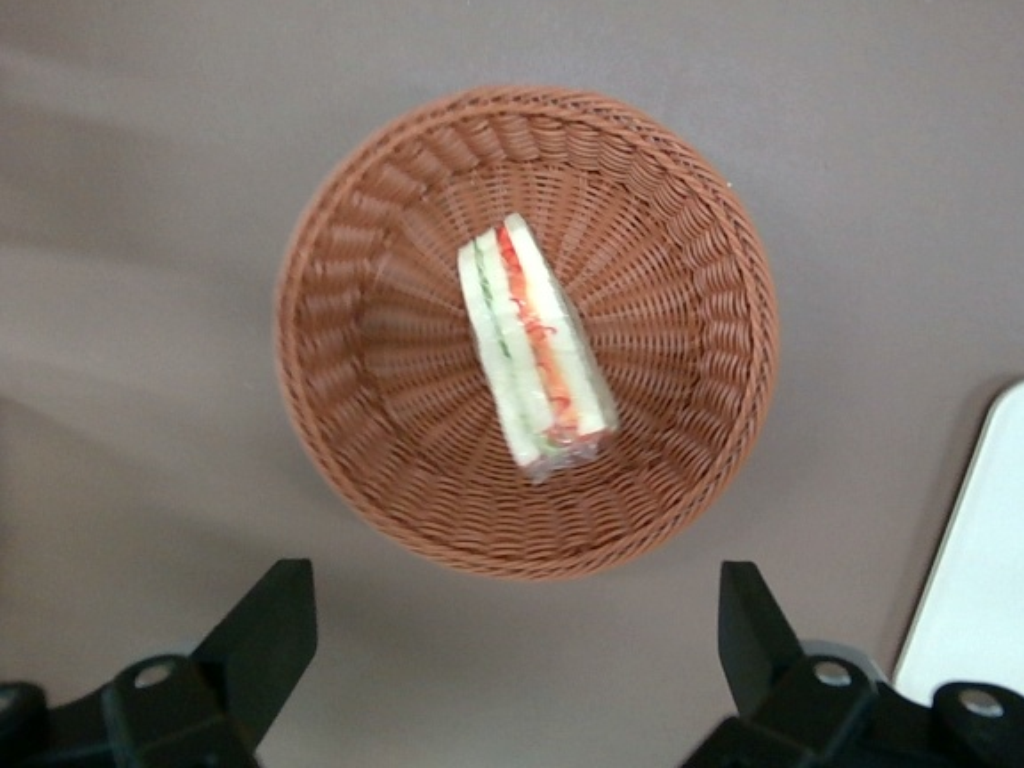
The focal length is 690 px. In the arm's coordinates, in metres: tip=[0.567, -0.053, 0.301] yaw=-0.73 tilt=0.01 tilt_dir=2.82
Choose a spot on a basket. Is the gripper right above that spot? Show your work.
Basket: pixel (685, 244)
Going straight down, the gripper lands at: (550, 395)
Error right in the image: about 0.080 m
Error up in the image: about 0.071 m
Image right, in the arm's axes = (cos(yaw), sin(yaw)) = (cos(-0.73), sin(-0.73)) = (0.745, -0.667)
Image up, in the arm's axes = (-sin(yaw), cos(yaw)) = (0.667, 0.745)
Move = error right * image right + error up * image up = 0.080 * (0.745, -0.667) + 0.071 * (0.667, 0.745) = (0.107, 0.000) m
New position = tip + move = (0.567, -0.053) + (0.107, 0.000) = (0.674, -0.053) m
Distance to move = sqrt(0.107^2 + 0.000^2) = 0.107 m
Lined up (within 0.02 m)? 0.107 >= 0.02, so no
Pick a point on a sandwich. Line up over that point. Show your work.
Sandwich: pixel (534, 351)
Going straight down, the gripper lands at: (550, 395)
Error right in the image: about -0.009 m
Error up in the image: about 0.019 m
Image right, in the arm's axes = (cos(yaw), sin(yaw)) = (cos(-0.73), sin(-0.73)) = (0.745, -0.667)
Image up, in the arm's axes = (-sin(yaw), cos(yaw)) = (0.667, 0.745)
Move = error right * image right + error up * image up = -0.009 * (0.745, -0.667) + 0.019 * (0.667, 0.745) = (0.006, 0.020) m
New position = tip + move = (0.567, -0.053) + (0.006, 0.020) = (0.573, -0.033) m
Distance to move = sqrt(0.006^2 + 0.020^2) = 0.021 m
Lined up to begin with (within 0.02 m)? 0.021 >= 0.02, so no
